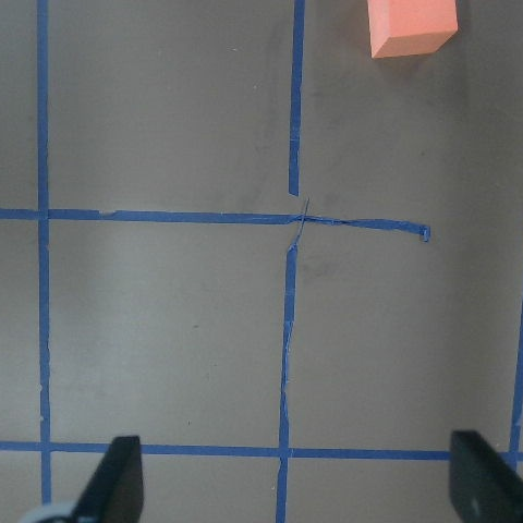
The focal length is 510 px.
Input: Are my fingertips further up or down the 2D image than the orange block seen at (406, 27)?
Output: Down.
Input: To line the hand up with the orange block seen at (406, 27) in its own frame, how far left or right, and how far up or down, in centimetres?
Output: Right: 11.2 centimetres, up: 22.6 centimetres.
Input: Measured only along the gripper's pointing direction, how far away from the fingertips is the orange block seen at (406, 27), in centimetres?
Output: 28.5 centimetres.
